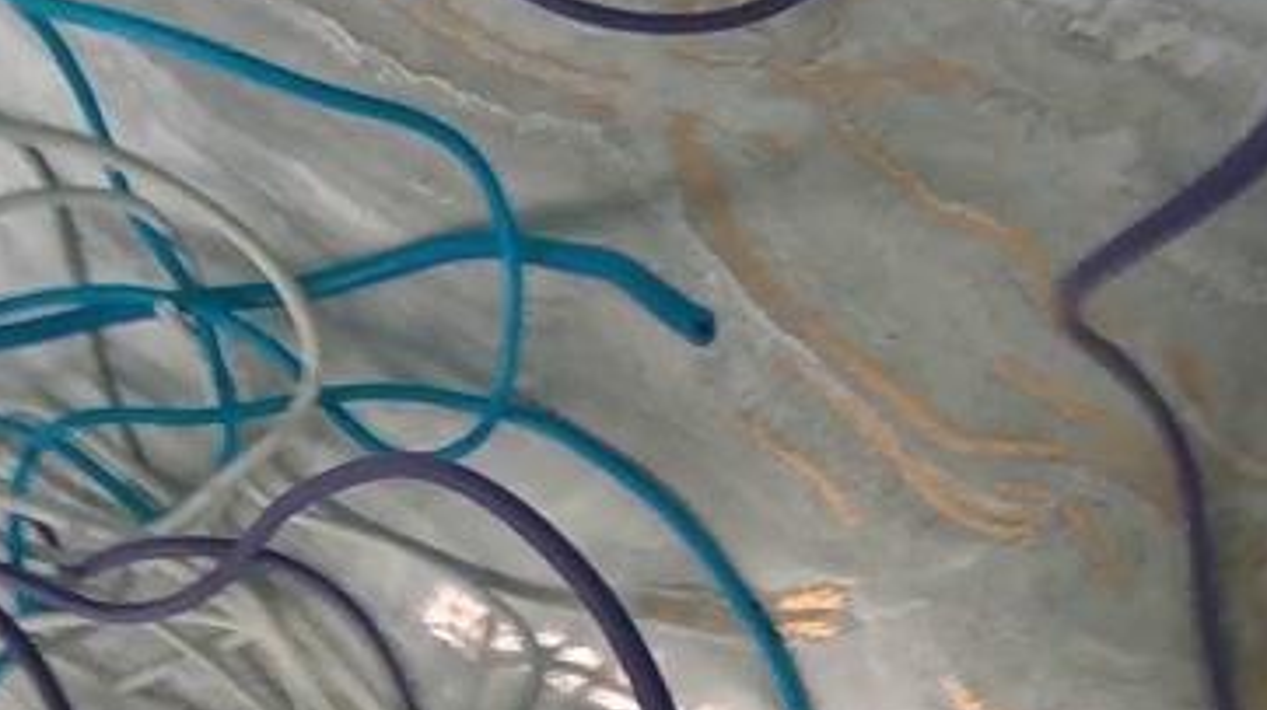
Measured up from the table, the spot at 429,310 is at 0 millimeters.
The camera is 125 millimeters above the table.
